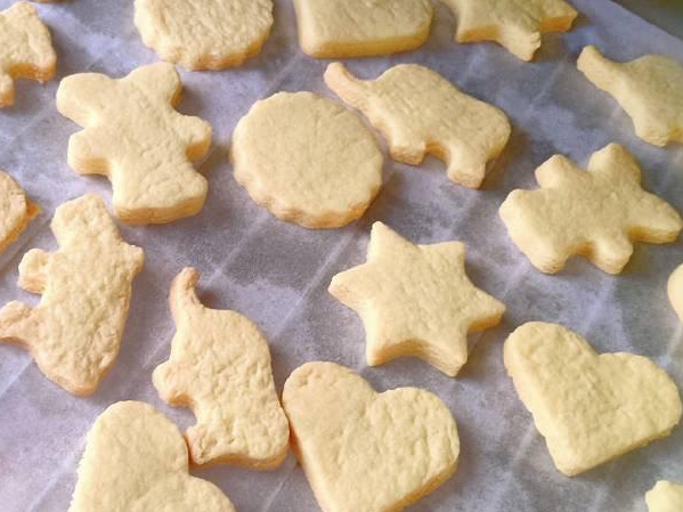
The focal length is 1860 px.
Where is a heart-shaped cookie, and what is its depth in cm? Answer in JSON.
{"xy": [145, 509], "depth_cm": 44.5}
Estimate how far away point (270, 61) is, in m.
0.547
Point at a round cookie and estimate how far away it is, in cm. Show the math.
Location: (306, 160)
Opposite edges: (237, 123), (375, 194)
Span in pixels = sqrt((375 - 237)**2 + (194 - 123)**2) = 155 px
Actual span ~ 4.3 cm
Distance from the camera = focal length * actual span / span in pixels = 1860 * 4.3 / 155 = 51.6 cm
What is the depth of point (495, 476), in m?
0.471
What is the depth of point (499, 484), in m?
0.469
